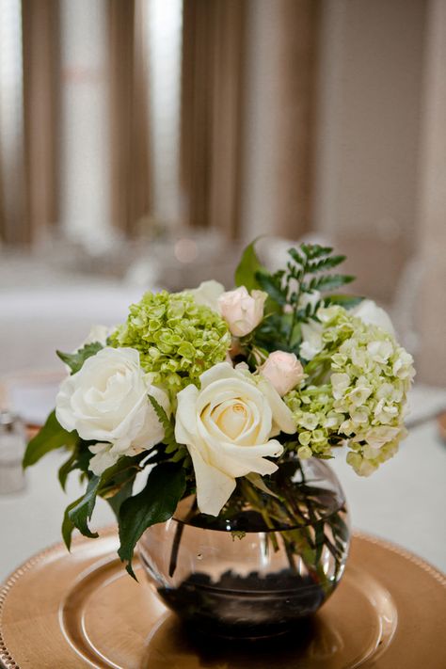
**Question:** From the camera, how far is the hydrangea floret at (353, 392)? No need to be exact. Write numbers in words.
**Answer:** Seventy-eight centimetres.

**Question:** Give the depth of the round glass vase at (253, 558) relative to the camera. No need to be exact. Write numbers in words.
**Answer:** Eighty-two centimetres.

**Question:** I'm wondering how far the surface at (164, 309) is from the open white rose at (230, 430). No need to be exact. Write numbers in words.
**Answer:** Ten centimetres.

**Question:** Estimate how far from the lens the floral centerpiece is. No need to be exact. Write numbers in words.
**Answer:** Seventy-seven centimetres.

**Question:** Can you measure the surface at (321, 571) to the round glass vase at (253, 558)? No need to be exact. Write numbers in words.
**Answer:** Six centimetres.

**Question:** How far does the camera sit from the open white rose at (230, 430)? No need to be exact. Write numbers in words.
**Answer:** Seventy-six centimetres.

